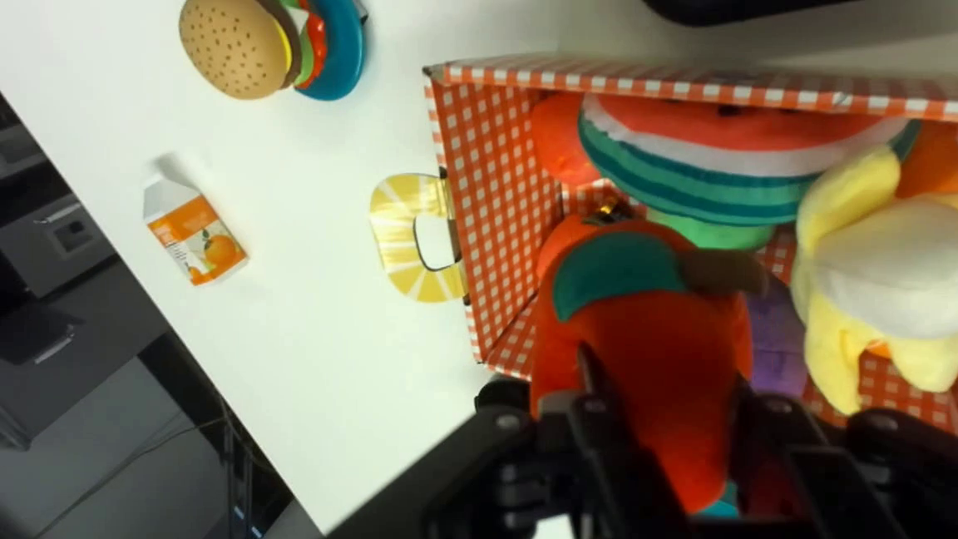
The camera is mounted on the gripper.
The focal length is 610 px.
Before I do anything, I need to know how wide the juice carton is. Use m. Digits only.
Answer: 0.055
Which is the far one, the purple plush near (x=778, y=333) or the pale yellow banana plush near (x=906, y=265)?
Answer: purple plush
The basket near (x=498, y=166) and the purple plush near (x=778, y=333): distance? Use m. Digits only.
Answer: 0.163
